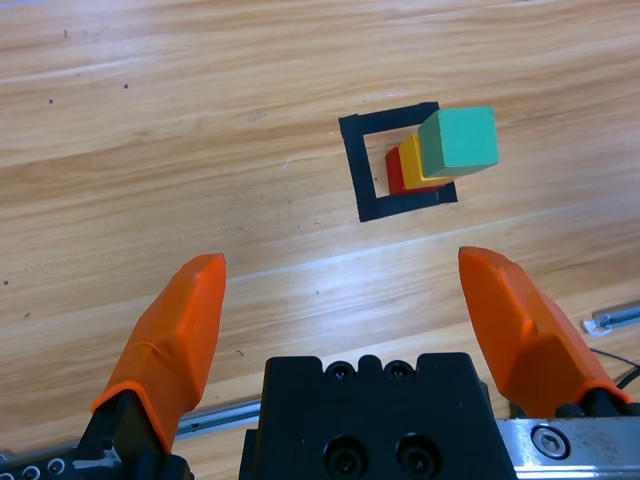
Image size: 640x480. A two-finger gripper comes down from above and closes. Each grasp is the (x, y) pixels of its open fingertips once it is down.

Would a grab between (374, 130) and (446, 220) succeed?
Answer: No

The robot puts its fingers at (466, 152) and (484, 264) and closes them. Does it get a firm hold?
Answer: No

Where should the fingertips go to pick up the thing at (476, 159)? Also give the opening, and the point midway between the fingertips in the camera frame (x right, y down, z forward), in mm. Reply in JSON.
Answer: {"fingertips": [[440, 101], [449, 196]], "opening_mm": 72, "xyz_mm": [96, -72, 297]}

